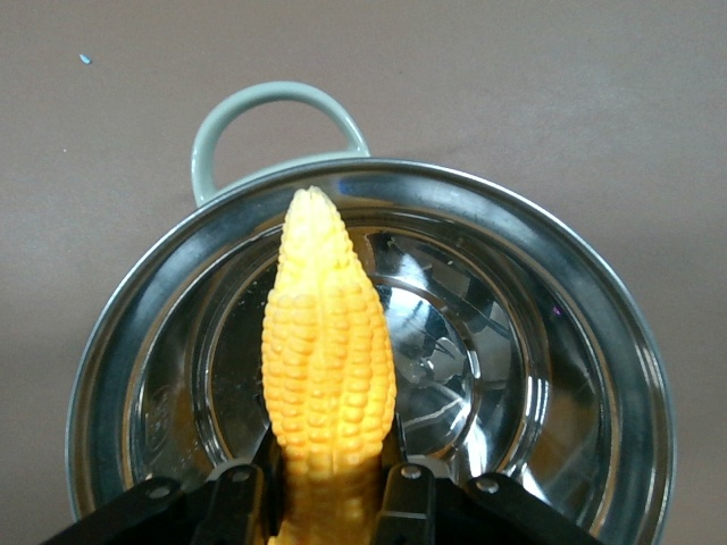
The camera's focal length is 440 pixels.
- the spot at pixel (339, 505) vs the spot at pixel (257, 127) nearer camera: the spot at pixel (339, 505)
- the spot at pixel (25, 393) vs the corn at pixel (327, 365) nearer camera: the corn at pixel (327, 365)
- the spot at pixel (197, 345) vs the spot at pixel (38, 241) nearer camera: the spot at pixel (197, 345)
